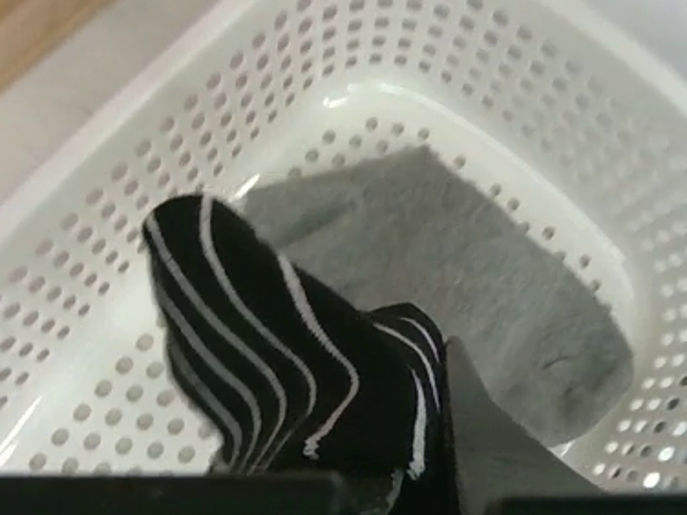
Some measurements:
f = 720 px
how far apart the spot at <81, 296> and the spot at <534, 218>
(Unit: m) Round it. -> 0.19
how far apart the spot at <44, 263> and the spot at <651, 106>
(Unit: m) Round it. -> 0.23
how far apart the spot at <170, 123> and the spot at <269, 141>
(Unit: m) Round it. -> 0.07
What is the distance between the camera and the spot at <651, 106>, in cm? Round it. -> 27
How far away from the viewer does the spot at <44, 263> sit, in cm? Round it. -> 25
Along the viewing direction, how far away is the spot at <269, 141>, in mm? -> 323
